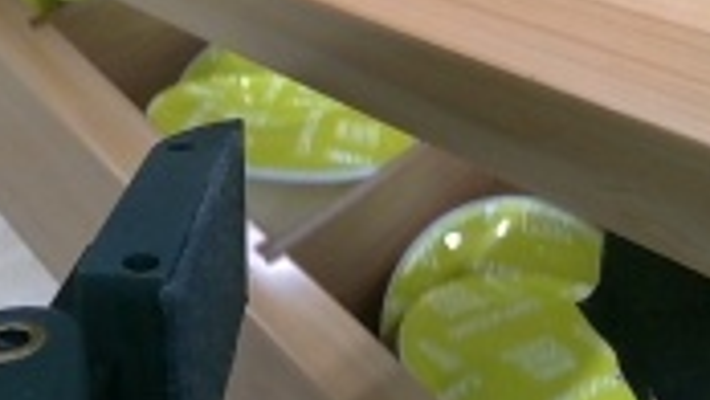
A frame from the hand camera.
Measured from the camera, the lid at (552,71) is 7.5 centimetres away.
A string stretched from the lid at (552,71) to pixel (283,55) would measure 3.3 centimetres.
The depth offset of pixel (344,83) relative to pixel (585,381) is -4.9 centimetres.
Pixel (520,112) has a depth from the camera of 7.7 centimetres.
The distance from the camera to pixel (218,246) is 8.9 centimetres.
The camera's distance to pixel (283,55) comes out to 9.6 centimetres.
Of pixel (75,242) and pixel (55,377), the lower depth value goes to pixel (55,377).
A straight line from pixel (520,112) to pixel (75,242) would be 13.6 centimetres long.
